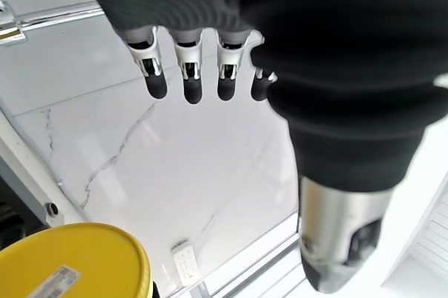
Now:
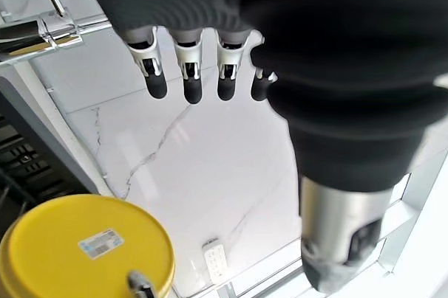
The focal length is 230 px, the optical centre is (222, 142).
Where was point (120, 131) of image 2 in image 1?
[76, 134]
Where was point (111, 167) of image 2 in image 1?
[67, 172]
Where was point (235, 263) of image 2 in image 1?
[206, 263]
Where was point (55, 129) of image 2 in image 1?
out of view
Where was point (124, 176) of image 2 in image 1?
[82, 183]
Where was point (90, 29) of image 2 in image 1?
[38, 24]
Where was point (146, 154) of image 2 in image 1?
[109, 157]
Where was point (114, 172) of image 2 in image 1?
[70, 178]
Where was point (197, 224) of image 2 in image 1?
[165, 227]
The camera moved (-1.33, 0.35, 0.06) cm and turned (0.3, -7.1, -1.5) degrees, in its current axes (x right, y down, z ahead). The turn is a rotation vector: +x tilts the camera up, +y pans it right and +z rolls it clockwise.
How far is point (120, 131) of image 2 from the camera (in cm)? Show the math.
Match in image 1: (76, 134)
Lens distortion: small
Without the rotation = (76, 134) rotated by (-0.3, 7.1, 1.5) degrees = (113, 132)
Shift in x = 113 − 120 = -7 px, too small to triangulate
Depth by eye ≈ 52.1 cm
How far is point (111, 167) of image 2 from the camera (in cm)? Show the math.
Match in image 1: (67, 172)
Lens distortion: small
Without the rotation = (67, 172) rotated by (-0.3, 7.1, 1.5) degrees = (105, 168)
Shift in x = 105 − 111 = -6 px, too small to triangulate
Depth by eye ≈ 54.5 cm
